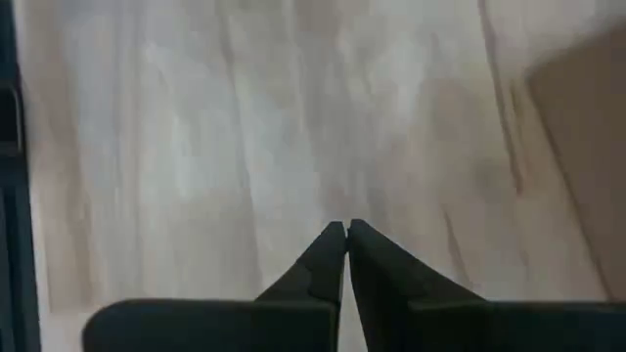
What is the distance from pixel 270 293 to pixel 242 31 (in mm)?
230

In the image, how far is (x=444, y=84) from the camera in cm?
26.7

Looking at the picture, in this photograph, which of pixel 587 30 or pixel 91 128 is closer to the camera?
pixel 91 128

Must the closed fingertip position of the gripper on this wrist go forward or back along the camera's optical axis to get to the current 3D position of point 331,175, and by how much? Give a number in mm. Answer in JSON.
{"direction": "forward", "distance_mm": 131}

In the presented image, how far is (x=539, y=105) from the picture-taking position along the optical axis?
0.280 metres

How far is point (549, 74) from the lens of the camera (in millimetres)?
284

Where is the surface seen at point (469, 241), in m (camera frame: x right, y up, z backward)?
(0.125, -0.051, -0.253)

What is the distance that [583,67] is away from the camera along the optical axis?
269 mm

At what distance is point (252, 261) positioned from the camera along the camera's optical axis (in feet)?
0.730

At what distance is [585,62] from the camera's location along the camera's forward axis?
0.271 meters

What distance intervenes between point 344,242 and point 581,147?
26.6 cm

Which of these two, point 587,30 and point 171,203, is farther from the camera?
point 587,30

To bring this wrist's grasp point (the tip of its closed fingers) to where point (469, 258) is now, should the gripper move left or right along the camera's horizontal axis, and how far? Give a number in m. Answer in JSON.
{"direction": "right", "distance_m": 0.114}

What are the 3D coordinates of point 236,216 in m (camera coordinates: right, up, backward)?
(-0.054, -0.028, -0.224)

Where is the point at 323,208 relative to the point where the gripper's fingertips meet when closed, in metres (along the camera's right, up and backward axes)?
(-0.003, -0.005, -0.127)

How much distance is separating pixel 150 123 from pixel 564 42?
370 millimetres

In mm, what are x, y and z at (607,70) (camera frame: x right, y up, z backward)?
(239, 86, -255)

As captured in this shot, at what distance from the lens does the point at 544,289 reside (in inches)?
10.24

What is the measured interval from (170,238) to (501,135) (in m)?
0.276

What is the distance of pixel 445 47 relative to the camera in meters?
0.272

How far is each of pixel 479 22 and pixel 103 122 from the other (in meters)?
0.318

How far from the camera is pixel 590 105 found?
24.8cm

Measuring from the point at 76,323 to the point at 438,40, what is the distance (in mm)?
342

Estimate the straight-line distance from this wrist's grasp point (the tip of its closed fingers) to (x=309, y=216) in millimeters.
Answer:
125
